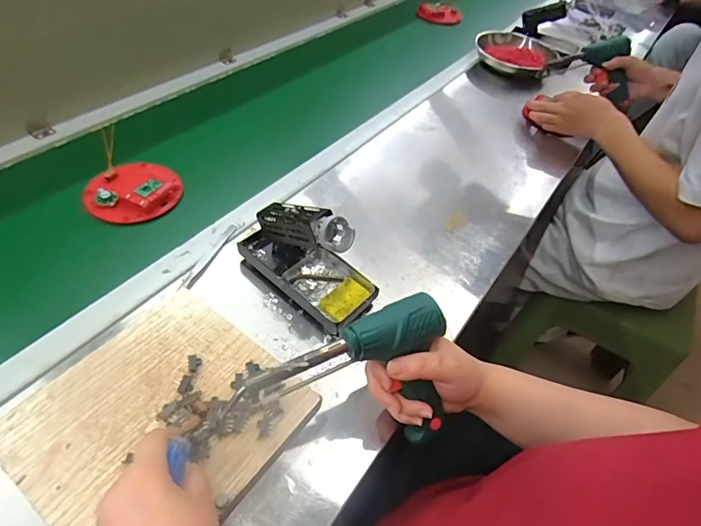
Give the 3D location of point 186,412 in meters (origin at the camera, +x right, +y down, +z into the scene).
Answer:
(-0.147, 0.134, 0.384)

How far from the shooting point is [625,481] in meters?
0.247

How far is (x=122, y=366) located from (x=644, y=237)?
811 millimetres

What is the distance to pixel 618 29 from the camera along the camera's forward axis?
4.122 ft

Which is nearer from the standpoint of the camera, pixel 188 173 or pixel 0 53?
pixel 188 173

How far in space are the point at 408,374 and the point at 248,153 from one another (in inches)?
27.39

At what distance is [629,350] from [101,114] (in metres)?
1.084

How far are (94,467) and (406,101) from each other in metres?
0.737

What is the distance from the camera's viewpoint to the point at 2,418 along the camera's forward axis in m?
0.367

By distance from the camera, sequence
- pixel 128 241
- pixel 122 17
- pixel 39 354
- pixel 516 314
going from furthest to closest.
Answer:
pixel 122 17, pixel 516 314, pixel 128 241, pixel 39 354

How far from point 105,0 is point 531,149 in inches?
47.72

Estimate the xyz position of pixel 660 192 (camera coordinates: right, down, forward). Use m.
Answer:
(0.473, -0.107, 0.661)

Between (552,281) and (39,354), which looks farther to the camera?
(552,281)

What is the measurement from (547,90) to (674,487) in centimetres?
89.4

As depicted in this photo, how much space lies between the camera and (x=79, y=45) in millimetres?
1289

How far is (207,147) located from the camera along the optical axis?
0.835m

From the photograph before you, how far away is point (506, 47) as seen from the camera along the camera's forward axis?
1.013 metres

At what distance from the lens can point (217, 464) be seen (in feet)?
1.186

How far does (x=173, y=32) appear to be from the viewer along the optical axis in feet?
4.144

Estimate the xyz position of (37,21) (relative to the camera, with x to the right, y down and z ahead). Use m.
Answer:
(-0.895, -0.689, 1.220)

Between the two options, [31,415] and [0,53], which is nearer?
[31,415]

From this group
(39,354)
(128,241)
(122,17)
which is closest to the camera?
(39,354)

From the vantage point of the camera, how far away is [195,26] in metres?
1.242
